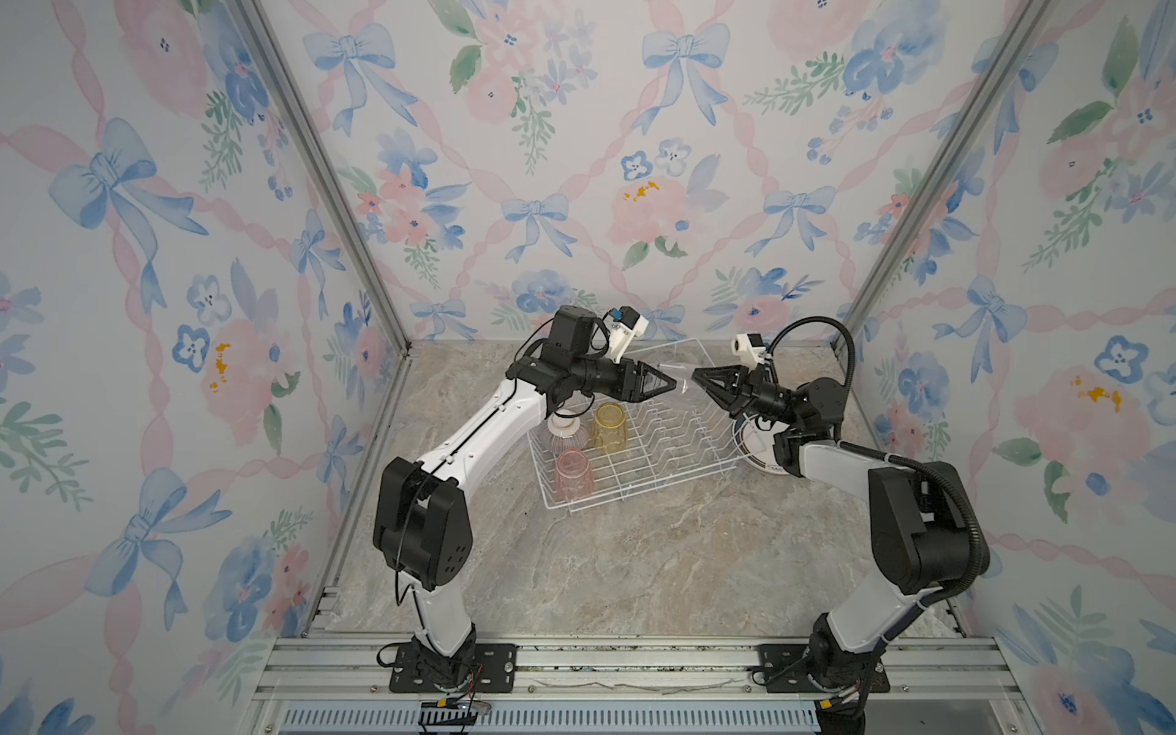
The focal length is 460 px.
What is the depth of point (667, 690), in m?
0.738
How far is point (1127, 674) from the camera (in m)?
0.587
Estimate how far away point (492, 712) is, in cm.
72.0
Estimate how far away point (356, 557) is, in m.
0.877
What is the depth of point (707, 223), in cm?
100.0
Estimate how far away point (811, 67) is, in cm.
78.4
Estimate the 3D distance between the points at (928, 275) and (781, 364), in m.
0.362
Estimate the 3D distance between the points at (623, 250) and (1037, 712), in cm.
109.5
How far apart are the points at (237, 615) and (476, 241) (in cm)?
81.1
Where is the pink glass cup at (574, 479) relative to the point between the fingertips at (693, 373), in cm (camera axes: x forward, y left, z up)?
9.7, 20.5, -19.8
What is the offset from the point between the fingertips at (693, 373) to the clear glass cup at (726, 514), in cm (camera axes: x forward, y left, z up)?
15.2, -10.1, -27.9
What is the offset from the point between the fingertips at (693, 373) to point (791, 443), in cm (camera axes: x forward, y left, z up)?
-4.9, -14.5, -11.3
